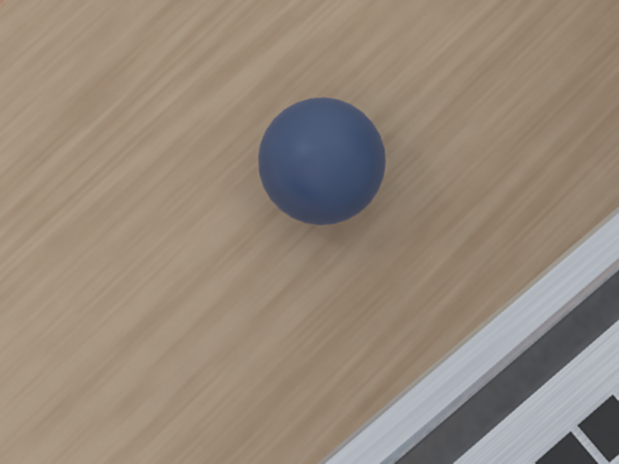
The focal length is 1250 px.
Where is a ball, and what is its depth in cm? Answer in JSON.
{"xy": [321, 160], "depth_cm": 39.9}
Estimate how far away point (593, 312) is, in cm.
27.5
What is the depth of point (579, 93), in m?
0.449
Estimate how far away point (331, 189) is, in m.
0.402
